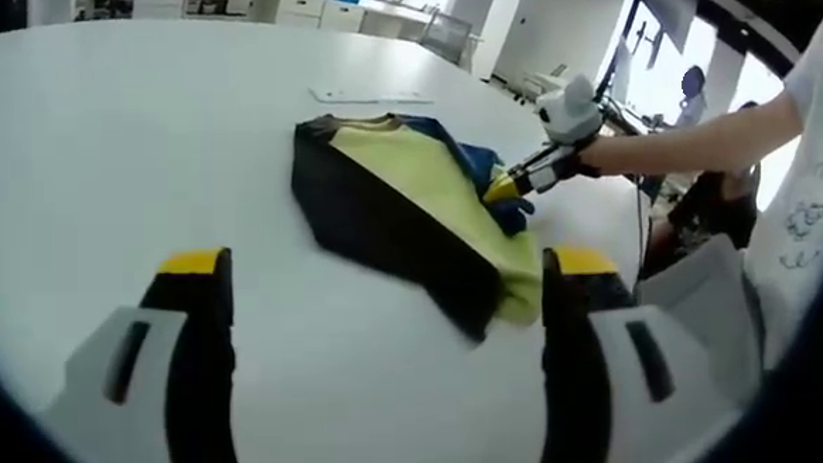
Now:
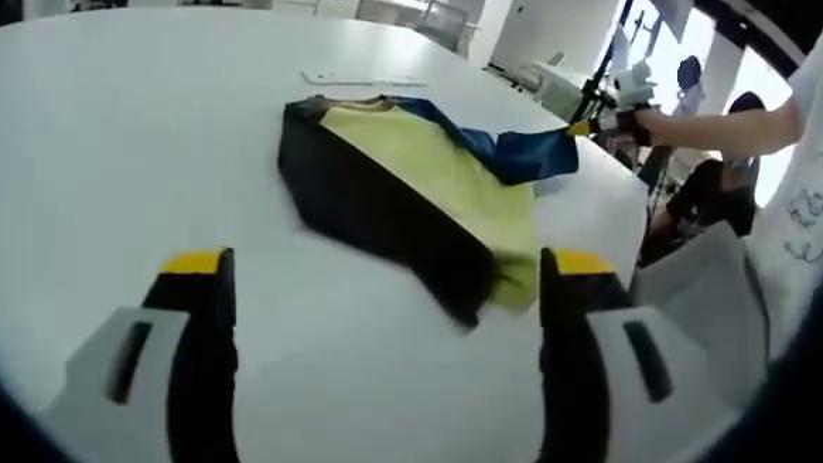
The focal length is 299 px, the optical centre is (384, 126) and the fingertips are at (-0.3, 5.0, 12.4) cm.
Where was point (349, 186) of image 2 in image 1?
[360, 207]
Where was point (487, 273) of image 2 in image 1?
[493, 291]
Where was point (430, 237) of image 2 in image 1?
[439, 256]
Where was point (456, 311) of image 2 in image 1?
[464, 326]
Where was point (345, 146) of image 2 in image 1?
[354, 166]
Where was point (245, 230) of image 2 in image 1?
[258, 249]
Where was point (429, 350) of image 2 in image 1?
[438, 364]
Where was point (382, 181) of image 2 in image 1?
[390, 201]
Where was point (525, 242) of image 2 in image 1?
[529, 261]
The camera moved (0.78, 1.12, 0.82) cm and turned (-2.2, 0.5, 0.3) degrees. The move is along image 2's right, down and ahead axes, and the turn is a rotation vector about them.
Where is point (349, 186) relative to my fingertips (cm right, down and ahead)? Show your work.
Same point in image 1: (360, 207)
Lens distortion: small
Without the rotation = (360, 207) rotated by (2.2, -0.5, -0.3) degrees = (358, 195)
Parallax in x = 358 - 349 = 9 px, too small to triangulate
Estimated depth: about 28.7 cm
Right of the camera = (x - centre x) * depth / focal length = (349 - 384) * 28.7 / 299 = -3.4 cm
Down from the camera = (y - centre y) * depth / focal length = (186 - 126) * 28.7 / 299 = 5.8 cm
Offset = (right, down, depth) - fingertips = (-3.4, 5.8, 28.7) - (-0.3, 5.0, 12.4) = (-3.1, 0.8, 16.3) cm
Between the fingers? no
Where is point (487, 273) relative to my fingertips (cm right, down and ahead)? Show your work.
Same point in image 1: (493, 291)
Lens distortion: too large to triangulate
Estimated depth: about 21.5 cm
Right of the camera: about 8.5 cm
Down from the camera: about 12.2 cm
Offset = (right, down, depth) - fingertips = (8.5, 12.2, 21.5) - (-0.3, 5.0, 12.4) = (8.8, 7.2, 9.1) cm
Between the fingers? no
